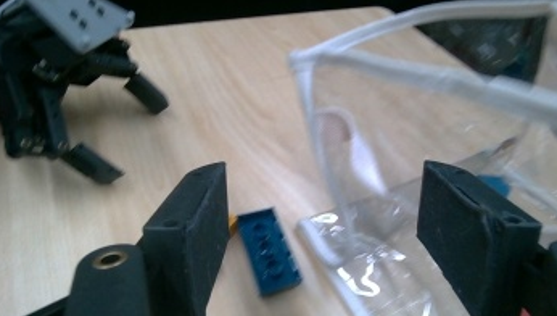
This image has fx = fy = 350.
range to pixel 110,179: 28.5 cm
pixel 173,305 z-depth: 7.2 cm
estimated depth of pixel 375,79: 18.5 cm
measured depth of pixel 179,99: 38.0 cm
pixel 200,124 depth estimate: 35.6 cm
